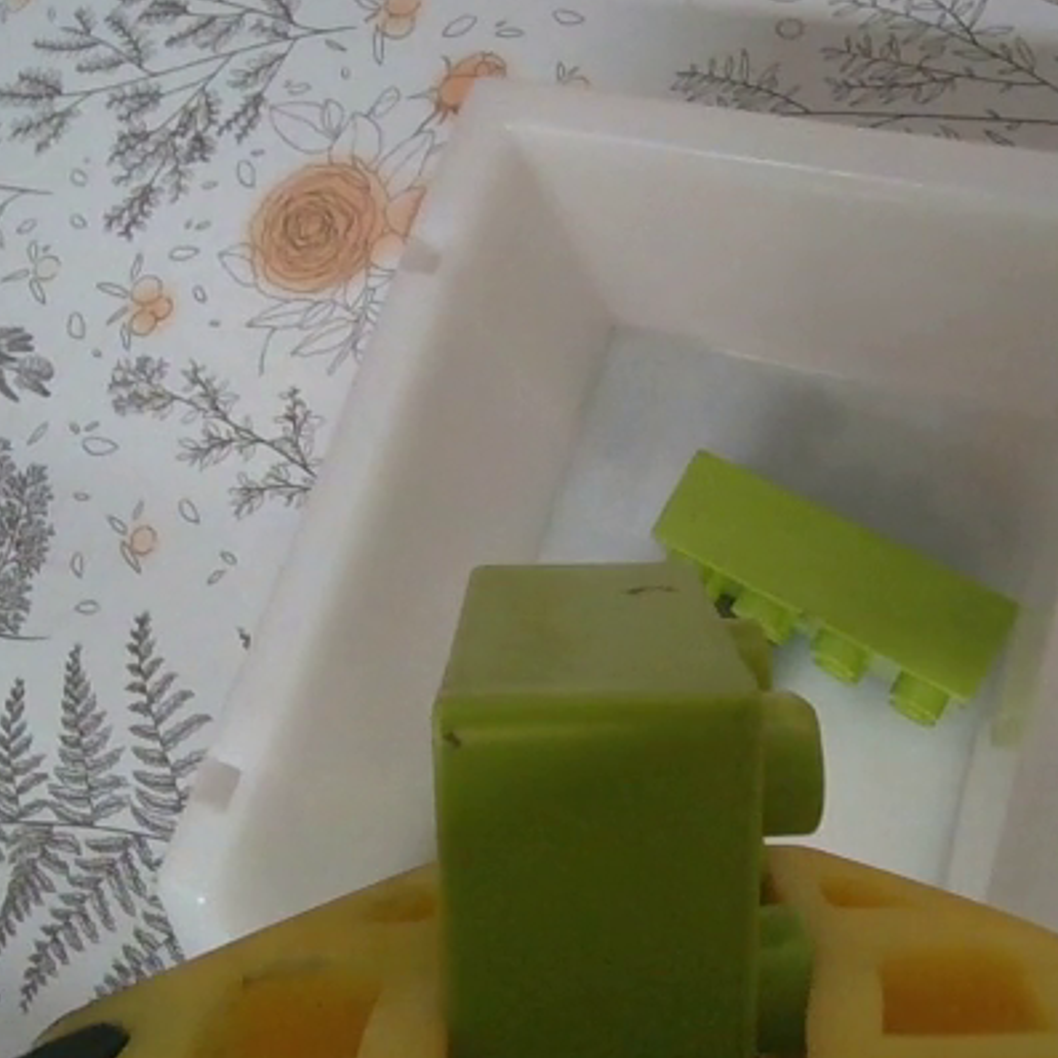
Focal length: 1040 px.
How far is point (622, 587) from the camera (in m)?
0.09
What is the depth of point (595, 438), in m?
0.24
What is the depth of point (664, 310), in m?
0.22
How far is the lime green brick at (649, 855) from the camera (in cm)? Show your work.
Physical size ≈ 2.0 cm
Endpoints: (438, 855), (763, 855)
Size in pixels = 763 - 438 = 325 px
Distance = focal length · physical size / size in pixels = 1040 · 2.0 / 325 = 6.4 cm
